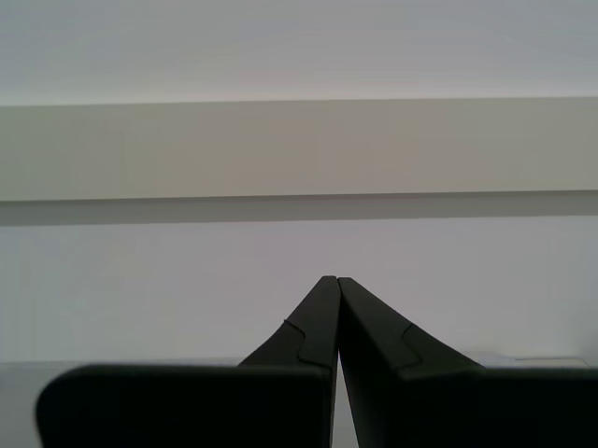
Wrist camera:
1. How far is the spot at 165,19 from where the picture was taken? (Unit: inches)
14.5 in.
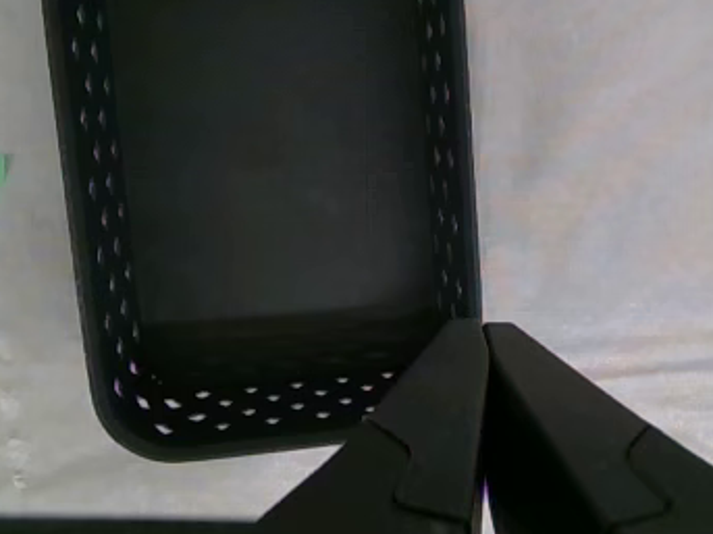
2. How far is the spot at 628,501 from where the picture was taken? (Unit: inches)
2.4 in.
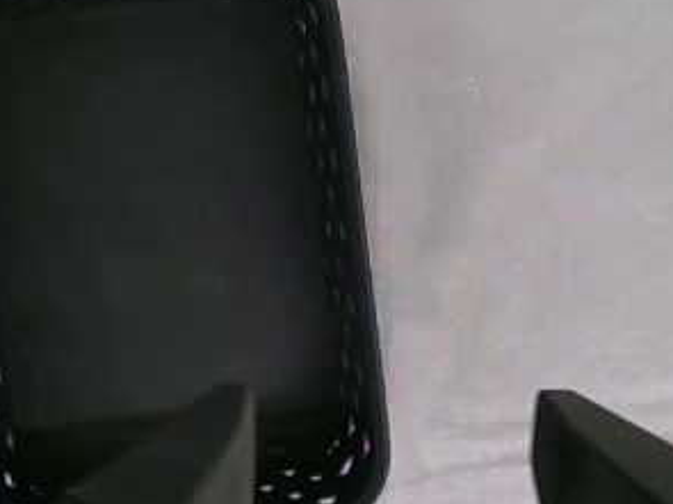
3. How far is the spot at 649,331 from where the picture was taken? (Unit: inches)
14.1 in.
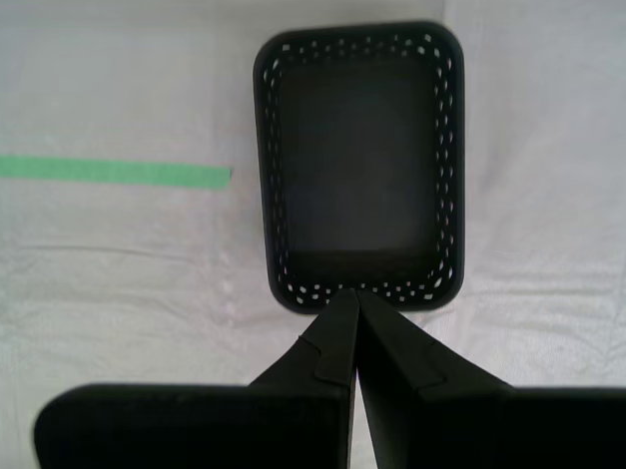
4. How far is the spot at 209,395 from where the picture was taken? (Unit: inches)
1.4 in.
